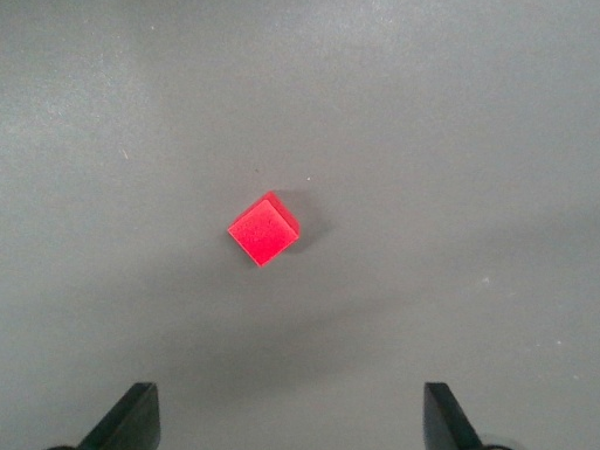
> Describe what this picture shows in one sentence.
A small red cube sits on a plain grey surface, with the two dark fingers of a gripper visible at the bottom edge.
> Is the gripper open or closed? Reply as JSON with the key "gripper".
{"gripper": "open"}
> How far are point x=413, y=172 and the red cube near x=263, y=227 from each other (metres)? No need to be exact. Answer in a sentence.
A straight line from point x=413, y=172 to the red cube near x=263, y=227 would be 0.12 meters long.
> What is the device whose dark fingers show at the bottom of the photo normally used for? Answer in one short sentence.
It is used for grasping and picking up objects.
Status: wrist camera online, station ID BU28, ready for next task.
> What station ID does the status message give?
BU28
